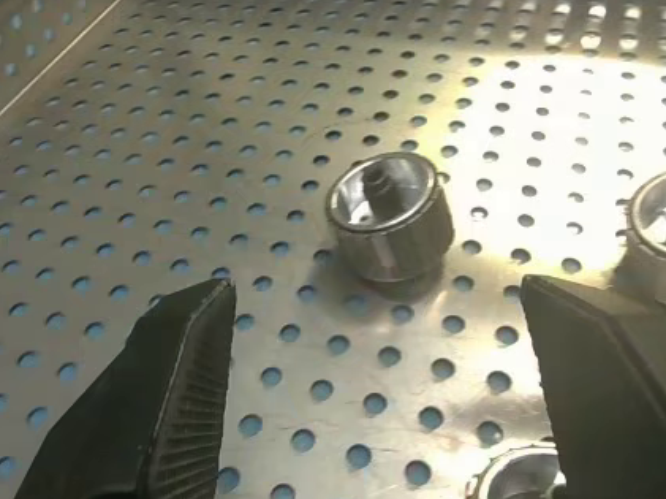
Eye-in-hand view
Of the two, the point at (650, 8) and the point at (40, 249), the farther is the point at (650, 8).
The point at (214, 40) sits 0.30 meters from the camera.
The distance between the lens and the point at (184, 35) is 0.30 meters.
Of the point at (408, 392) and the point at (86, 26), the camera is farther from the point at (86, 26).
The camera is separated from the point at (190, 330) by 0.08 meters.
